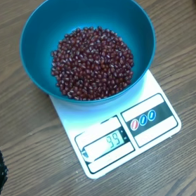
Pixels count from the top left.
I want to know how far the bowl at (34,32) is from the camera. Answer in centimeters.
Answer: 30.7 cm
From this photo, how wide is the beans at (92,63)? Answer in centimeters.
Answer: 11.8 cm
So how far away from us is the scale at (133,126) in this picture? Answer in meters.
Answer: 0.328 m
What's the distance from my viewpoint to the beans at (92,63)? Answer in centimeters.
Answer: 32.7 cm
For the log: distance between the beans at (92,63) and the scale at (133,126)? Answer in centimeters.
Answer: 10.7 cm
